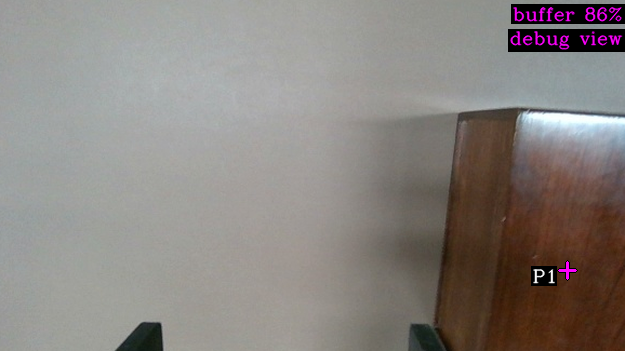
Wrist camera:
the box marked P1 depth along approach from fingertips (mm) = 267
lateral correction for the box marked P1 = right
